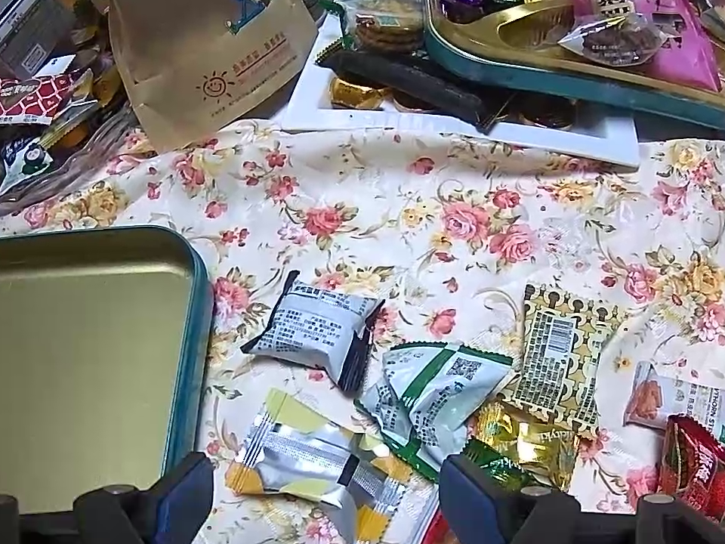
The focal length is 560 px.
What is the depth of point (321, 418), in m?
0.245
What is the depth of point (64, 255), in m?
0.308
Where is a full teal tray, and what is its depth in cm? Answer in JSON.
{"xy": [617, 81], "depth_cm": 27.7}
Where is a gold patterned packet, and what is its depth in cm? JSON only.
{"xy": [560, 360], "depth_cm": 23.5}
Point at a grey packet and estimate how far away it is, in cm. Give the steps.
Position in the image: (315, 334)
Opposite edges: (273, 309), (368, 350)
Apparent size = √((368 − 273)² + (350 − 309)²) = 103 px
True size ≈ 4.8 cm
Distance = focal length × true size / apparent size = 560 × 4.8 / 103 = 26.1 cm
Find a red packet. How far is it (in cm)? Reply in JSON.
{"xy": [700, 474], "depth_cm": 18.1}
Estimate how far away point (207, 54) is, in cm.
31.2
